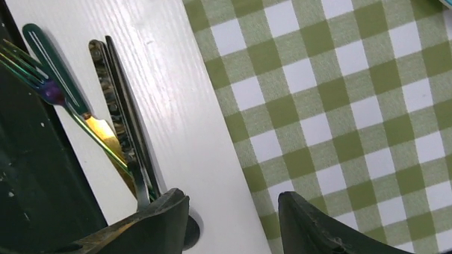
Relative to the jaws, the side-to-side position of the dark green handle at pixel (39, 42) is 161 mm to the left.
